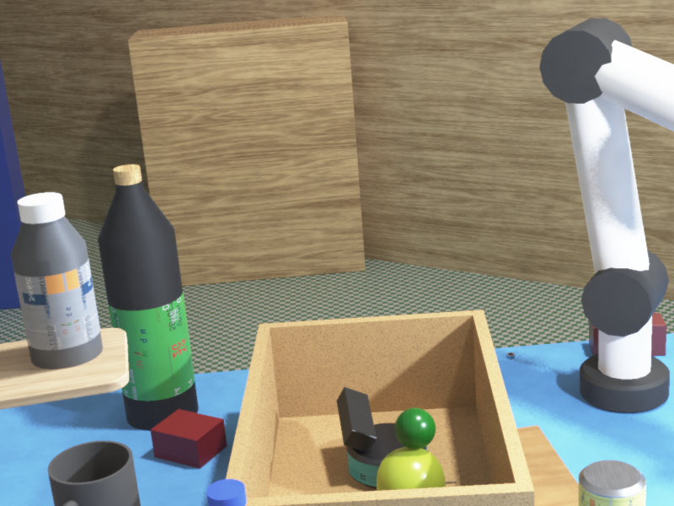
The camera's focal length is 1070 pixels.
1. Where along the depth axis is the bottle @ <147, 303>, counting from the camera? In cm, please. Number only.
122
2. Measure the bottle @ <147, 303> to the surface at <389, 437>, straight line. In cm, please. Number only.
32
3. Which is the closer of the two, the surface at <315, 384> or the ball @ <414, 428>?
ball @ <414, 428>
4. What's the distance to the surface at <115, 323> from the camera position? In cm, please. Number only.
124
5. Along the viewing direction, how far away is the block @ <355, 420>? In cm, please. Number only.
112
